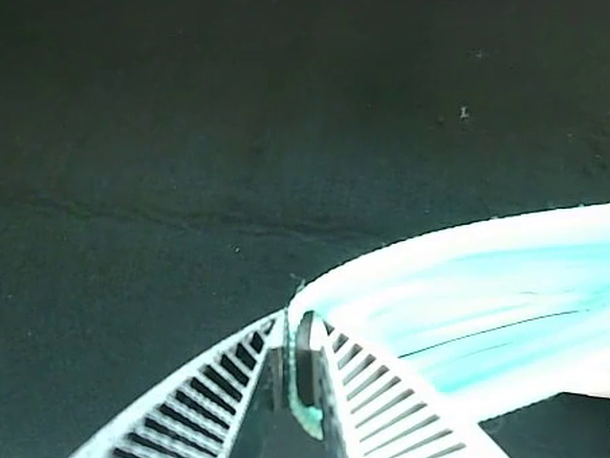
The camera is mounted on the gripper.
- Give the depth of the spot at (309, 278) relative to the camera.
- roughly 33.7 centimetres
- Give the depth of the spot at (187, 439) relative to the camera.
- roughly 9.7 centimetres
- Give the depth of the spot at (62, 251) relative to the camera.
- roughly 37.8 centimetres
